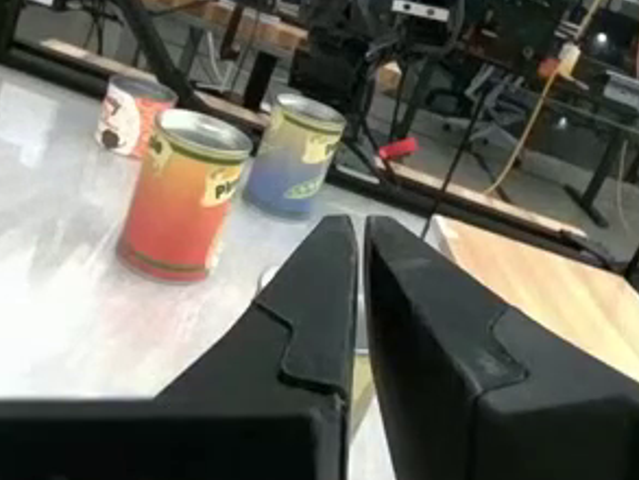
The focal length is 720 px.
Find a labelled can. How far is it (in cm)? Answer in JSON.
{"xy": [201, 149], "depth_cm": 44.1}
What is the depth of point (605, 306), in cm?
59.4
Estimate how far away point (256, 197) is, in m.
0.644
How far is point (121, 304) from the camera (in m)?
0.429
